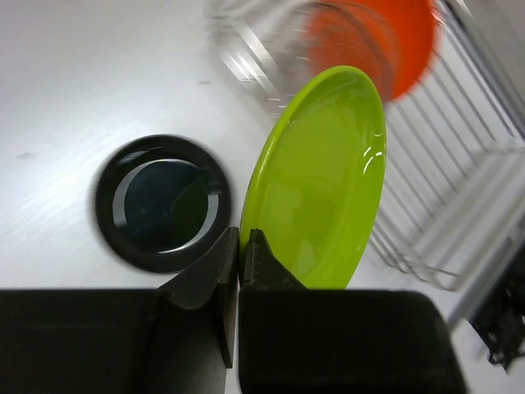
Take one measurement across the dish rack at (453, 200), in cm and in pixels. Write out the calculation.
Actual size ~ 38.5 cm
Opposite edges: (439, 287), (468, 52)
Size in the image = sqrt((468 - 439)**2 + (287 - 52)**2) = 237 px
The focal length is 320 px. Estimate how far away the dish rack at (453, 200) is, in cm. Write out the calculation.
Depth = focal length * actual size / size in the image = 320 * 38.5 / 237 = 52.0 cm
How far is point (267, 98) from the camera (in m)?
0.406
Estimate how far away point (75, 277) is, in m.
0.329
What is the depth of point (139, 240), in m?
0.340
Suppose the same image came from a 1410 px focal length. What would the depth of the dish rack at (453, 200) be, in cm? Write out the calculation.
Depth = focal length * actual size / size in the image = 1410 * 38.5 / 237 = 229.1 cm
